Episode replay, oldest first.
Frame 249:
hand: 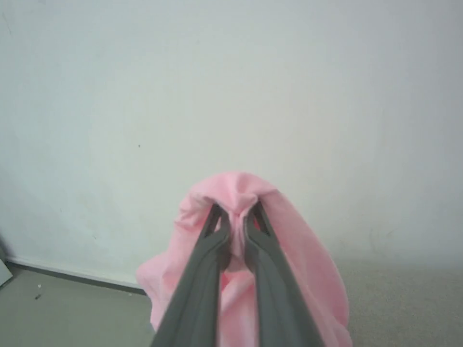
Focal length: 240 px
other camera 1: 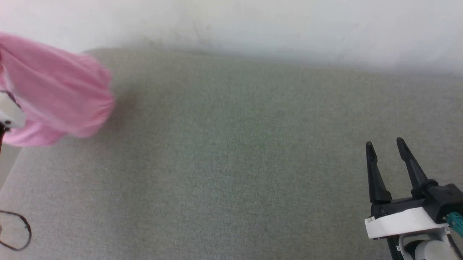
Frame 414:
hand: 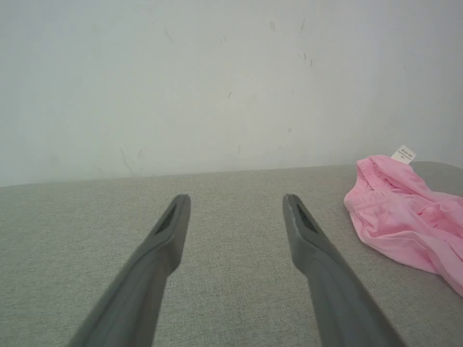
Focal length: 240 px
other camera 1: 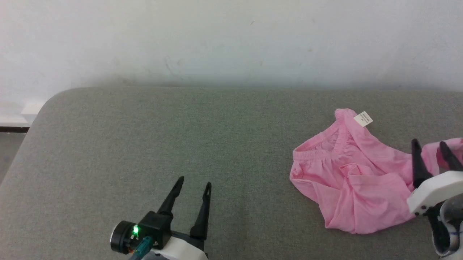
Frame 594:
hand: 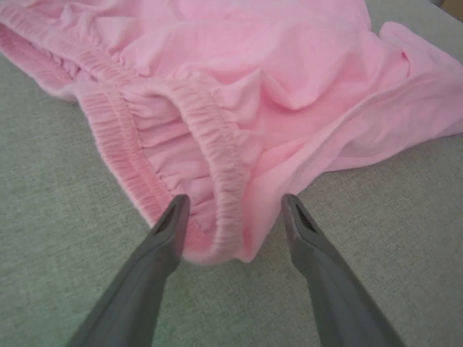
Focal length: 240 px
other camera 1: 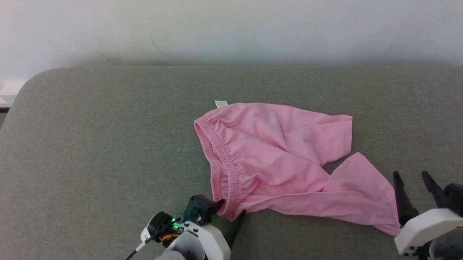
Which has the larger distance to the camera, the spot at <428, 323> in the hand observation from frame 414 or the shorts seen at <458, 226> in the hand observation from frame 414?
the shorts seen at <458, 226> in the hand observation from frame 414
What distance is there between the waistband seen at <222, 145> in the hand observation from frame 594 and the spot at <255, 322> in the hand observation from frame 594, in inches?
~3.1 in
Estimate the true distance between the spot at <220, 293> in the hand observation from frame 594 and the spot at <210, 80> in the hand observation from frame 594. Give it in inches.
~4.2 in
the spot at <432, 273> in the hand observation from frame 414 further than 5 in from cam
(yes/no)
yes
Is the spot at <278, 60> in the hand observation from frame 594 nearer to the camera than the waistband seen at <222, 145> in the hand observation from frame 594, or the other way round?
the waistband seen at <222, 145> in the hand observation from frame 594
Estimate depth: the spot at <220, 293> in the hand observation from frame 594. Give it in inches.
~4.3 in
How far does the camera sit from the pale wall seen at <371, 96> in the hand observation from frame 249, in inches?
~15.0 in
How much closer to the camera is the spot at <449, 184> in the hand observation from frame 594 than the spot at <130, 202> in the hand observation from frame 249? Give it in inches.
21.2 in
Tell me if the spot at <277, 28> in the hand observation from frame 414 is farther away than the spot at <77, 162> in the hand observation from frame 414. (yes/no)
no
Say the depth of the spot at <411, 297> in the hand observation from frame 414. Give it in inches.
~8.5 in
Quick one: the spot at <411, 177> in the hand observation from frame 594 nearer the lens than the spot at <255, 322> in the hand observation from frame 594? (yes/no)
no
